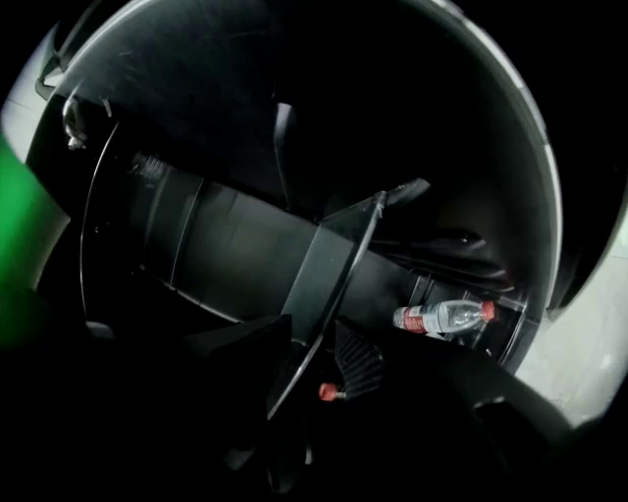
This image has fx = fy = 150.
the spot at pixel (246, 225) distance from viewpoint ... 30.4 cm
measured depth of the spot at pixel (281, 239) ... 31.5 cm
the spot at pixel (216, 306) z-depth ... 31.1 cm
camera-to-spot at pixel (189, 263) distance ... 29.6 cm
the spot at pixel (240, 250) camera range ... 30.8 cm
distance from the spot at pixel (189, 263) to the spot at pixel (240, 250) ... 14.3 cm
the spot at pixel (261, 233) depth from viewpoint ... 30.9 cm
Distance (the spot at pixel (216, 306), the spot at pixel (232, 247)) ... 15.6 cm
